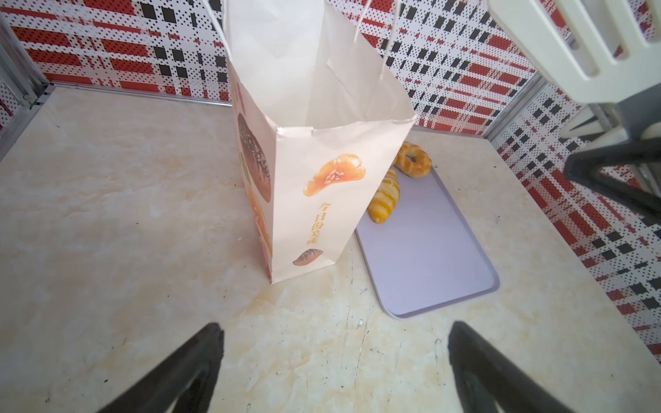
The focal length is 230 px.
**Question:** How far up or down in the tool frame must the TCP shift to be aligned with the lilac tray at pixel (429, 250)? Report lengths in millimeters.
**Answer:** 191 mm down.

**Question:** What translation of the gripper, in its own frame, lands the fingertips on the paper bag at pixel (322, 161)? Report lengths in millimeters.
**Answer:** 8 mm to the left, 37 mm up, 107 mm forward.

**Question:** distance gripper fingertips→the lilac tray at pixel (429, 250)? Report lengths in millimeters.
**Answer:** 404 mm.

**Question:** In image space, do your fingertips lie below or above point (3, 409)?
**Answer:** Above.

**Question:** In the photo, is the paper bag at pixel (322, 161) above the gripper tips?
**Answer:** Yes.

